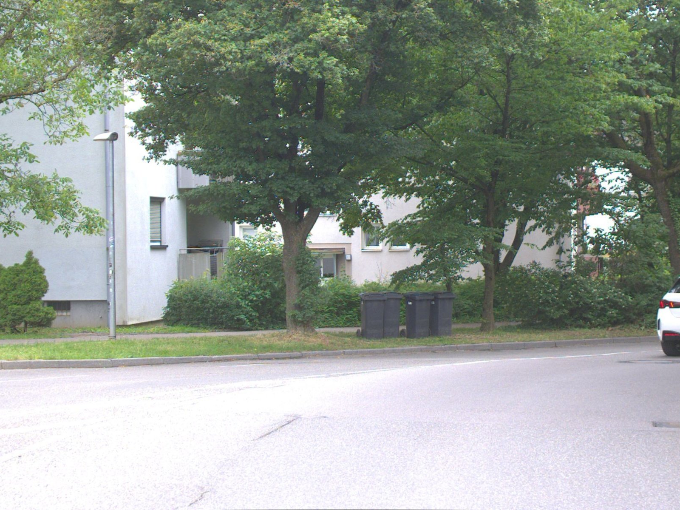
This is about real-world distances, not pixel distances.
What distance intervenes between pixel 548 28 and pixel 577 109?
590 cm

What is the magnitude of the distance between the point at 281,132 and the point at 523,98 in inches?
286

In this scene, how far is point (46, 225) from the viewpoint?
38185mm

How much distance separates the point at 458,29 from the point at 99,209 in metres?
10.7

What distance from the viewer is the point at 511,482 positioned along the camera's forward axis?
379 inches

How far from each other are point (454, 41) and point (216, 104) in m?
4.99

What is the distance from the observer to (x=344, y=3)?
2315 centimetres

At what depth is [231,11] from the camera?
2336 centimetres

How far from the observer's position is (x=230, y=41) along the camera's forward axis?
2277cm

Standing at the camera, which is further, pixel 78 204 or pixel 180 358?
pixel 78 204

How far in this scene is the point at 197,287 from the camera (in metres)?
37.4

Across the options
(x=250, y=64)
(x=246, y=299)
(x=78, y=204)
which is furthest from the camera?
(x=246, y=299)

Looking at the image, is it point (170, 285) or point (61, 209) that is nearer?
point (61, 209)

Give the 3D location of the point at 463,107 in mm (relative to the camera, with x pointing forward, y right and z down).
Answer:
(29424, 2505, -2959)

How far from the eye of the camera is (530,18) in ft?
83.9

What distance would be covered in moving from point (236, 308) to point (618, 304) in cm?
963

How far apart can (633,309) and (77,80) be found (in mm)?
13558

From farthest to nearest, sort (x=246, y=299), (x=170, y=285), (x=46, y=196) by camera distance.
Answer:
1. (x=170, y=285)
2. (x=246, y=299)
3. (x=46, y=196)

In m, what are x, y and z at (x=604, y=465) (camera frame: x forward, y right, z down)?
(10.69, 1.94, 1.53)

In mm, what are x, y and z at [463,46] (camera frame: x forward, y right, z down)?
(30267, 2578, -4296)

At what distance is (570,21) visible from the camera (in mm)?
28496

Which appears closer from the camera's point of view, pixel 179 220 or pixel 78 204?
pixel 78 204

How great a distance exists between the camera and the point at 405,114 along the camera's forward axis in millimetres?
25648
